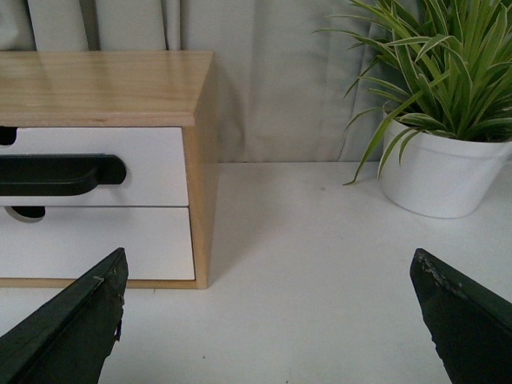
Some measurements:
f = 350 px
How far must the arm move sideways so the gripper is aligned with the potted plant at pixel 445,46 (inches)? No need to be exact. right 8
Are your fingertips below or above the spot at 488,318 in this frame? above
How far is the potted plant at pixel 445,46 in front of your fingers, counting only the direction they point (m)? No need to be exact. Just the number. 0.27
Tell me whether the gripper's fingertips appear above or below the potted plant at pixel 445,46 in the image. below
